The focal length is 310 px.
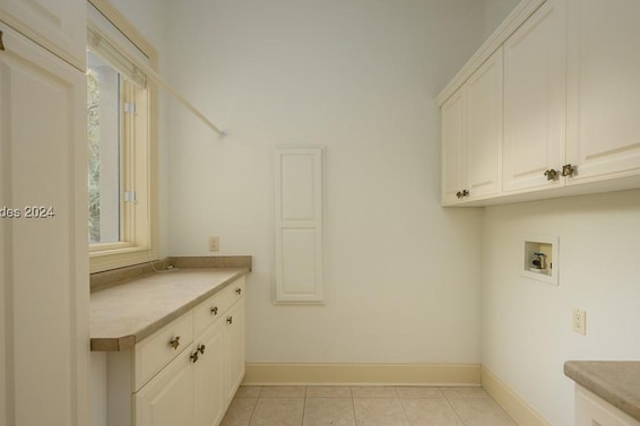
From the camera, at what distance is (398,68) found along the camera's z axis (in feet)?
8.11

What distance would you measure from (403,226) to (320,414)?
1449mm

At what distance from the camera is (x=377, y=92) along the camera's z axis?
248 centimetres

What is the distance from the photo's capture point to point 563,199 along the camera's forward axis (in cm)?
158

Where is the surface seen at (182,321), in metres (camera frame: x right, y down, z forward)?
(-0.59, 0.47, 1.36)

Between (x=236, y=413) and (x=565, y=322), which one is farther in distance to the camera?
(x=236, y=413)

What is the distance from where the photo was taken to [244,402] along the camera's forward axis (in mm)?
2221

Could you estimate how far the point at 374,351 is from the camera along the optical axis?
2456 mm

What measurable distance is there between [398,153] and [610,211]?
4.57ft

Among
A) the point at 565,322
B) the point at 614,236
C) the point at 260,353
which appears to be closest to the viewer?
the point at 614,236

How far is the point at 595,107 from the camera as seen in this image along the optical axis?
41.5 inches

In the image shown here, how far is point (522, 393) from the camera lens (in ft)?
6.29

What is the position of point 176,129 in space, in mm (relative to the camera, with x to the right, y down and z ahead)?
(-1129, -663, 2513)

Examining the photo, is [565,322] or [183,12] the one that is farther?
[183,12]

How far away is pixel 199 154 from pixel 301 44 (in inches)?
46.7

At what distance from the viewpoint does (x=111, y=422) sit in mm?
1029

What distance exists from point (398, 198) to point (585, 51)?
4.87ft

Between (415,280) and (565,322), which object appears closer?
(565,322)

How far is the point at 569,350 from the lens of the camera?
5.06 ft

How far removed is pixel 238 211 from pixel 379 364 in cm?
164

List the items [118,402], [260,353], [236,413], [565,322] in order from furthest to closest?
[260,353] > [236,413] > [565,322] > [118,402]

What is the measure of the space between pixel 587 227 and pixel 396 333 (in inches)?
59.3

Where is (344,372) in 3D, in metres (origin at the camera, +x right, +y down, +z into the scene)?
(0.19, 1.25, 2.44)
